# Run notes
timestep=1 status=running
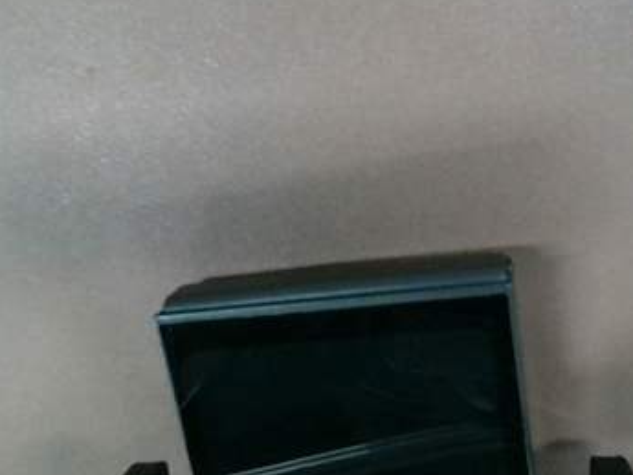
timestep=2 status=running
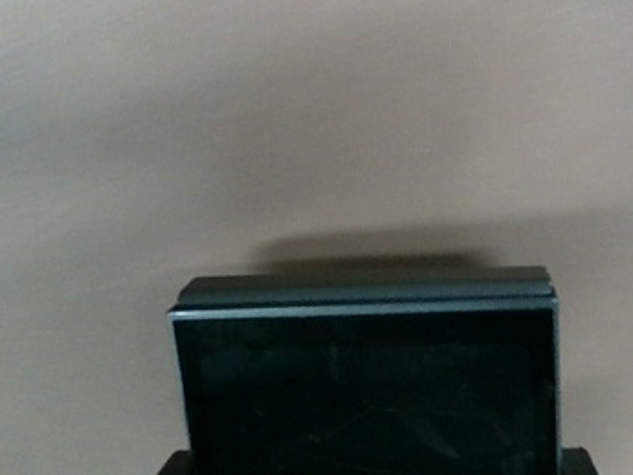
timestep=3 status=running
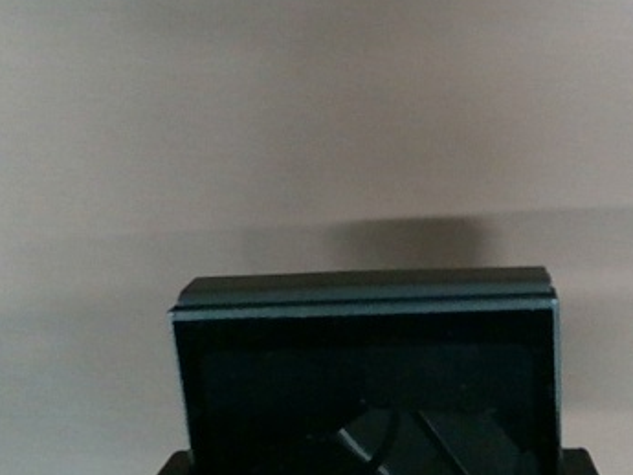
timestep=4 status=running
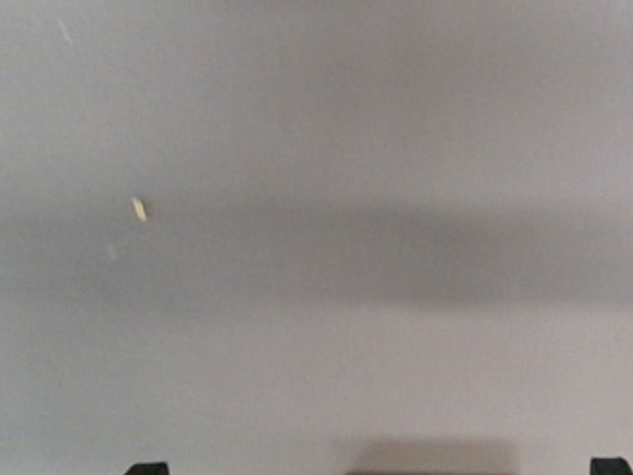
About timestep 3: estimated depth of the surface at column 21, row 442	0.228 m
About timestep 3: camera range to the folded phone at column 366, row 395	0.130 m
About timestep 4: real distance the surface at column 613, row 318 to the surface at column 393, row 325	0.078 m
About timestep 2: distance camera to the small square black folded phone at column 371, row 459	0.135 m
